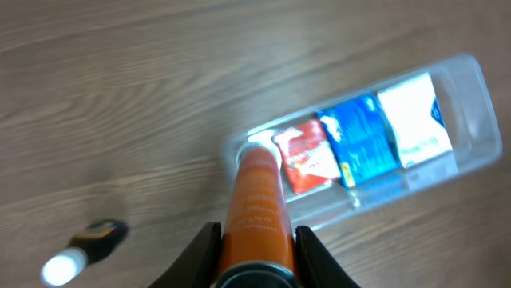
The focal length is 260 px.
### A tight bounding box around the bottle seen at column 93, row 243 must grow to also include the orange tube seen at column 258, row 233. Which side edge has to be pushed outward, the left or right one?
Right.

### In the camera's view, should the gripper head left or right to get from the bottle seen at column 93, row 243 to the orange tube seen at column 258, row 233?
Right.

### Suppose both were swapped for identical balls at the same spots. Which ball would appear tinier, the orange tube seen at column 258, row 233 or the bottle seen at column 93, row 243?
The bottle.

